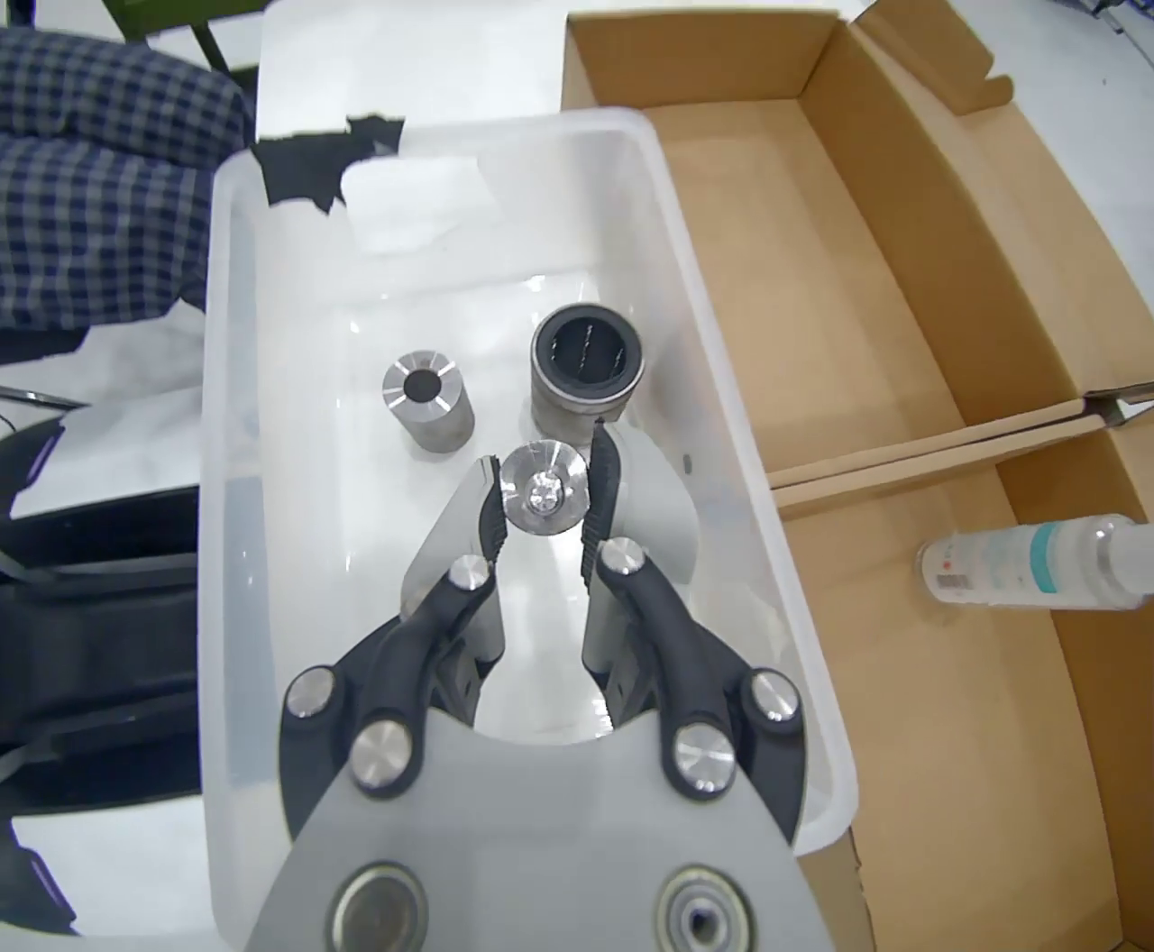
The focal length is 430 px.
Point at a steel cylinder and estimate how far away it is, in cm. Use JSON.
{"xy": [429, 406], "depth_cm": 20.2}
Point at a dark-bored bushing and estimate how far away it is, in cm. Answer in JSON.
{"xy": [584, 361], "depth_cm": 21.6}
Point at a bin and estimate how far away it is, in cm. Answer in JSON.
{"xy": [216, 507], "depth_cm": 14.1}
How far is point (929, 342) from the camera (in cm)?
27.9
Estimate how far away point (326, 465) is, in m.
0.242
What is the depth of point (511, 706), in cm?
21.6
